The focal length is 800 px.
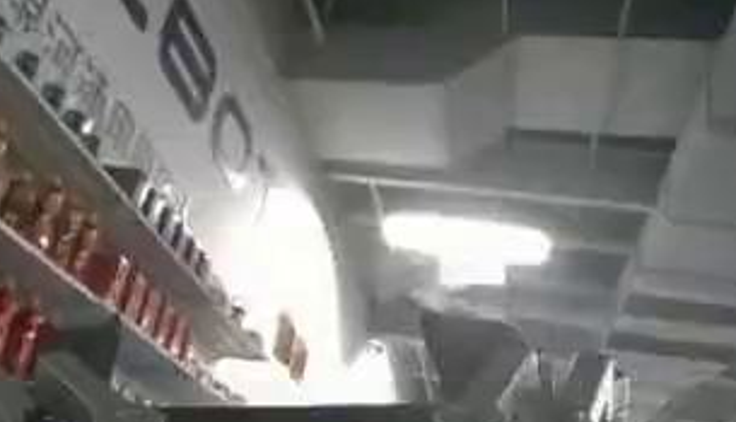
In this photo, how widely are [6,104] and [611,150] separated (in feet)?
15.586

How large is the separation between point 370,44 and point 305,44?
16.46 inches

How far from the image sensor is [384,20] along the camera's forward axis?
5.036 m

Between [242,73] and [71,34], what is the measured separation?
5.674 ft

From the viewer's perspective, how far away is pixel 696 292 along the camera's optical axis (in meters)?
6.316

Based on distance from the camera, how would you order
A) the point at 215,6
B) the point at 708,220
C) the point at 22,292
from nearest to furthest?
the point at 22,292
the point at 215,6
the point at 708,220

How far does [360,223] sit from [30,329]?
4970 mm

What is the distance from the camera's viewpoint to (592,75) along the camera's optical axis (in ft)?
16.453

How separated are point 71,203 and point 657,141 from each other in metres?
4.572

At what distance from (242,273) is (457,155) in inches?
66.88

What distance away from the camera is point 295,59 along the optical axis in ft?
16.361

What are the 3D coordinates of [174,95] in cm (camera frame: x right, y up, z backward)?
(-86.3, 51.4, -346.8)

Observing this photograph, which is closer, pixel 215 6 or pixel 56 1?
pixel 56 1

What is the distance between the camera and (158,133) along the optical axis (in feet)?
10.982

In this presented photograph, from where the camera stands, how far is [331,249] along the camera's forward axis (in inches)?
266.46

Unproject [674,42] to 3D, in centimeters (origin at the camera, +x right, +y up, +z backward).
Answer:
(164.7, 92.9, -459.6)

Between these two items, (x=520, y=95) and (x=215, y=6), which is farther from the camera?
(x=520, y=95)

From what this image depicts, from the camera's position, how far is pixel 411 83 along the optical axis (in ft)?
15.623

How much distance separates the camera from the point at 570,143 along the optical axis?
233.90 inches

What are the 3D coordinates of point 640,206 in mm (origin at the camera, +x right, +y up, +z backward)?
(1779, 46, -5664)

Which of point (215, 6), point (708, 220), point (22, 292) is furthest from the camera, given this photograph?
point (708, 220)

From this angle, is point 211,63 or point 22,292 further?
point 211,63

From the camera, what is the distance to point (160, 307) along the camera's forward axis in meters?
3.030
